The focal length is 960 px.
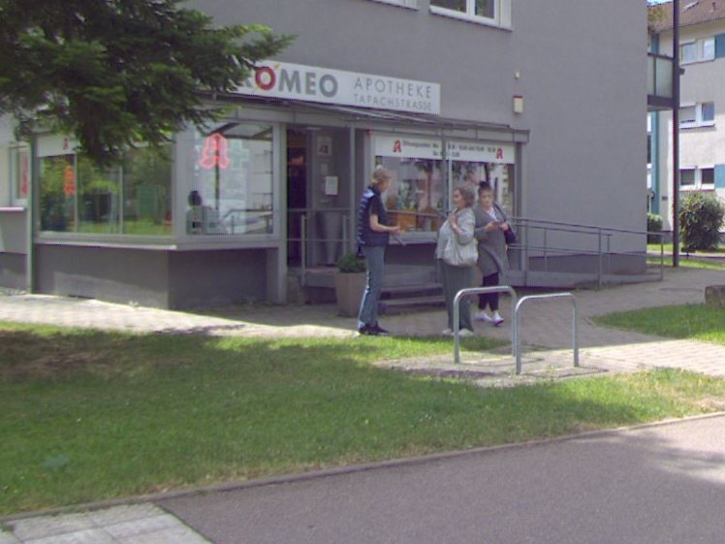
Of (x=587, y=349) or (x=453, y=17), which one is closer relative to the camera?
(x=587, y=349)

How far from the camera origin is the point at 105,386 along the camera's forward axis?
7.52 meters

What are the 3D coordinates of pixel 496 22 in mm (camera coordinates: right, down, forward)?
(2489, -4440, 17484)

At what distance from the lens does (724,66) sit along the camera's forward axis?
37.6 metres

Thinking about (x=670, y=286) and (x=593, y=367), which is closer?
(x=593, y=367)

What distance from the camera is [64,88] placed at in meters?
8.71

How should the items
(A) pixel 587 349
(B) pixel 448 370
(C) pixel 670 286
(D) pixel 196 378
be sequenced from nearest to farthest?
(D) pixel 196 378
(B) pixel 448 370
(A) pixel 587 349
(C) pixel 670 286

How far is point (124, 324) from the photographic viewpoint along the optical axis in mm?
11783

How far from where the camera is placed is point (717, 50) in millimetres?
37827

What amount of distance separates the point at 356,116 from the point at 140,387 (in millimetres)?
6254

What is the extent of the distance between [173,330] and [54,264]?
6433 millimetres

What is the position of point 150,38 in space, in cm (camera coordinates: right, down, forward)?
(-179, -195, 868)

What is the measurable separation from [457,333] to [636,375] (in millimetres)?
1859

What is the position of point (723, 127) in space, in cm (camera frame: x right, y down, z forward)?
(1488, -571, 3776)

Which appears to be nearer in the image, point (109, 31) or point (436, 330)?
point (109, 31)

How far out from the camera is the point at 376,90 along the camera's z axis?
49.8ft

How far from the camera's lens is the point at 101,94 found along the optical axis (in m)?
8.18

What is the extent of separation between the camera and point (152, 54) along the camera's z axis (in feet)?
28.2

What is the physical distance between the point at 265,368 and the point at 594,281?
9.42 meters

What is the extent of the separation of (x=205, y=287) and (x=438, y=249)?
4.44 meters

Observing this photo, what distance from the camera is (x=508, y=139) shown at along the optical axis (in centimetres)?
1726

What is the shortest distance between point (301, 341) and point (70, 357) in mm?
2126

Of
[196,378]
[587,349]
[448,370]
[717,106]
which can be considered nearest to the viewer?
[196,378]
